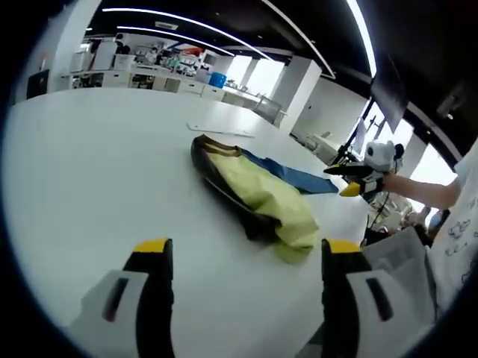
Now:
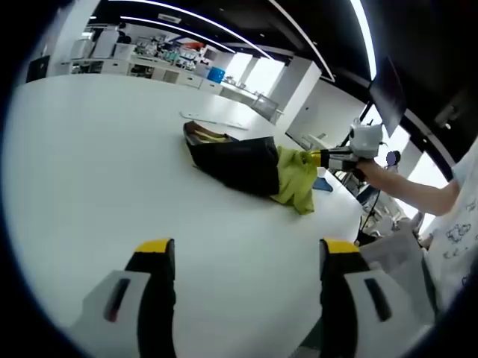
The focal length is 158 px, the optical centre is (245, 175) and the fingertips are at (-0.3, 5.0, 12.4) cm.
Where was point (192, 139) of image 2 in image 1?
[201, 153]
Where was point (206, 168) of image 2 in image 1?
[216, 182]
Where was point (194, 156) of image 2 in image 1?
[203, 170]
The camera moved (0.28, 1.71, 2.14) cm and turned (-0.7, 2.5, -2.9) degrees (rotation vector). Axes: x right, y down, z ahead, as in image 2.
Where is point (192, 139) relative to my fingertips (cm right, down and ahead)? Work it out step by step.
Match in image 1: (201, 153)
Lens distortion: small
Corrected for the turn = (201, 153) rotated by (0.7, -2.5, 2.9) degrees = (195, 148)
Parallax in y = 148 - 139 = 9 px, too small to triangulate
Depth by eye ≈ 30.9 cm
Right of the camera ≈ -11.1 cm
Down from the camera ≈ -7.4 cm
Offset = (right, down, depth) - fingertips = (-11.1, -7.4, 30.9) - (-0.3, 5.0, 12.4) = (-10.8, -12.4, 18.5) cm
Would closing now pinch that exact spot? no
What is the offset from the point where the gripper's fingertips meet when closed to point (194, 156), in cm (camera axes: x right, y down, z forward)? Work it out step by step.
Match in image 1: (203, 170)
Lens distortion: small
Corrected for the turn = (203, 170) rotated by (0.7, -2.5, 2.9) degrees = (196, 166)
Parallax in y = 166 - 156 = 10 px
Pixels from centre = 166 - 175 = -9 px
Depth = (focal length * move down - pixels from centre * move ahead) / parallax = (158 * 1.71 - (-9) * 2.14) / 10 = (270.18 - (-19.26)) / 10 = 289.44 / 10 = 28.9 cm
Right of the camera ≈ -9.8 cm
Down from the camera ≈ -3.6 cm
Offset = (right, down, depth) - fingertips = (-9.8, -3.6, 28.9) - (-0.3, 5.0, 12.4) = (-9.5, -8.6, 16.5) cm
Would closing now pinch that exact spot? no
